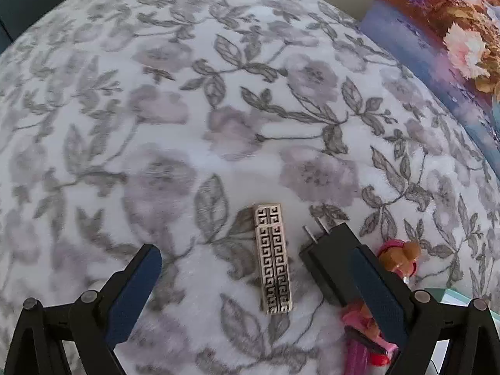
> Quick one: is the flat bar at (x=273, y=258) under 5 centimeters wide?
yes
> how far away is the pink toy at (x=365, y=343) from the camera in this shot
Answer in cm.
about 13.8 centimeters
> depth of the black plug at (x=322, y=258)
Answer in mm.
about 155 millimeters
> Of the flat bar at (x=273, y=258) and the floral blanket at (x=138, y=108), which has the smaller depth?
the flat bar
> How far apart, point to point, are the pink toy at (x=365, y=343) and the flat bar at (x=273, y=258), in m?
about 0.105 meters
